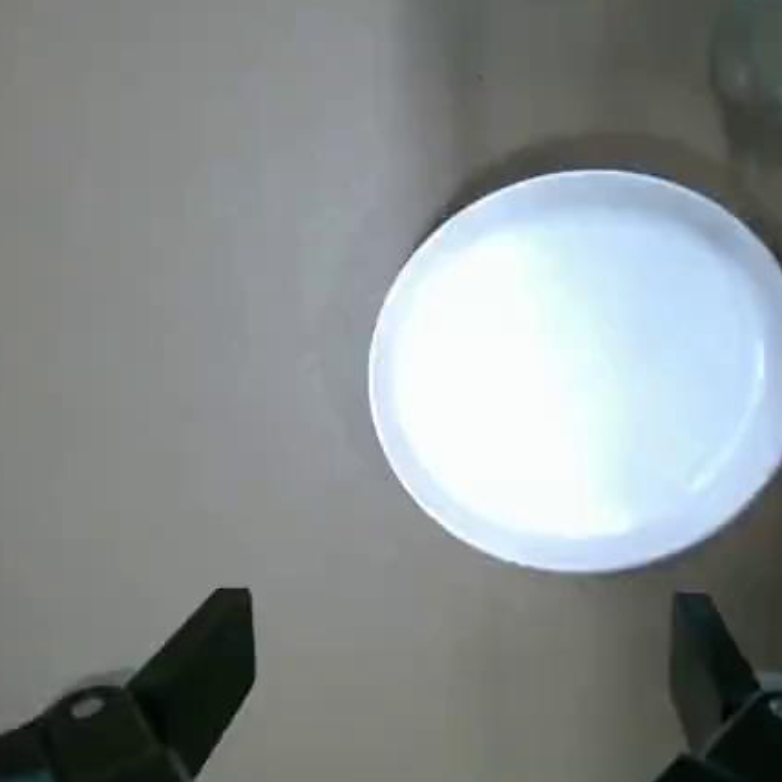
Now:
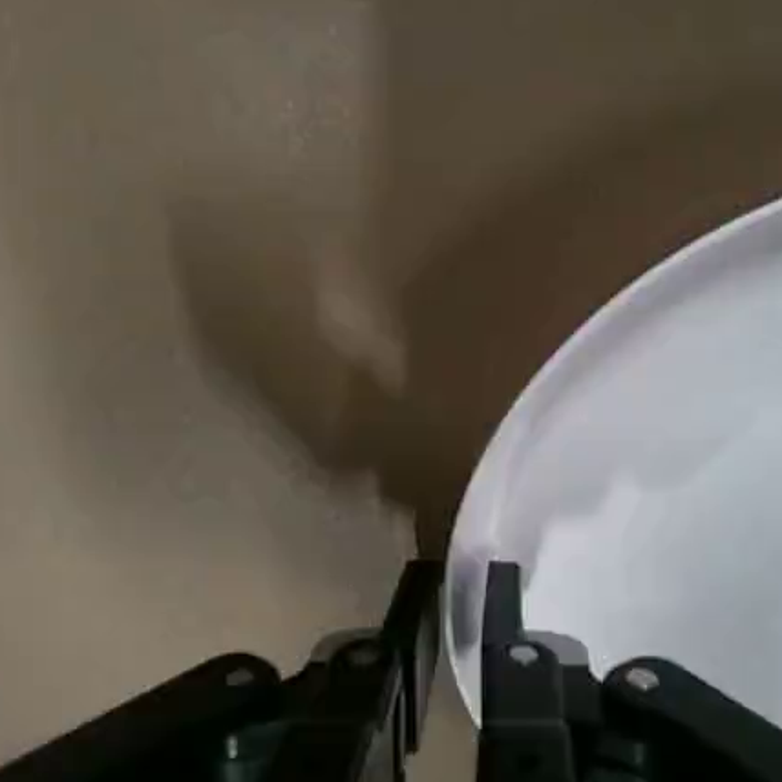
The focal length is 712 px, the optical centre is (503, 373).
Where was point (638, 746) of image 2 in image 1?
on the gripper
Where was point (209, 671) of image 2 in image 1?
on the gripper
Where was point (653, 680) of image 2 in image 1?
on the gripper
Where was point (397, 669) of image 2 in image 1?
on the gripper
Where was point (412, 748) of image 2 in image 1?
on the gripper
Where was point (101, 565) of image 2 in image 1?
[212, 389]
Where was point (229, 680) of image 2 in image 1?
on the gripper
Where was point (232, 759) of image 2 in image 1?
on the gripper
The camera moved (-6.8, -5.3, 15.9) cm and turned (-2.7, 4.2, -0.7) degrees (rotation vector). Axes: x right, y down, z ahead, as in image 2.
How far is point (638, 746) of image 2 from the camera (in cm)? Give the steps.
Same point in image 1: it moves with the camera, so can't triangulate
Depth ≈ 9.9 cm
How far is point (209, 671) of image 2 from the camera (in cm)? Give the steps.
Same point in image 1: it moves with the camera, so can't triangulate
Depth ≈ 10.4 cm
